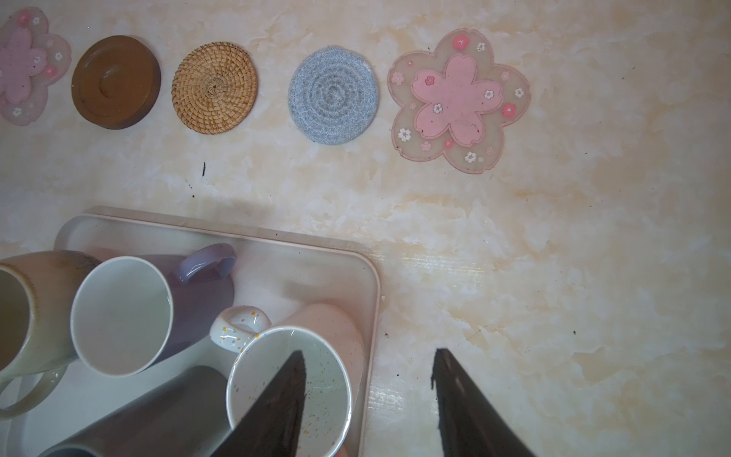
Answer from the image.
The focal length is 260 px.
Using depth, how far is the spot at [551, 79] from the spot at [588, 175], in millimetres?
104 mm.
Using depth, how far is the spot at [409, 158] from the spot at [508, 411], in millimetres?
256 mm.
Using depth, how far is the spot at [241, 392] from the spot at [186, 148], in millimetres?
265 mm.
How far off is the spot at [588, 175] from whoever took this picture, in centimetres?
26.4 cm.
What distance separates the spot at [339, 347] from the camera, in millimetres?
182 mm.
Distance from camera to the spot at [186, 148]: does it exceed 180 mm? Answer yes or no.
Yes.
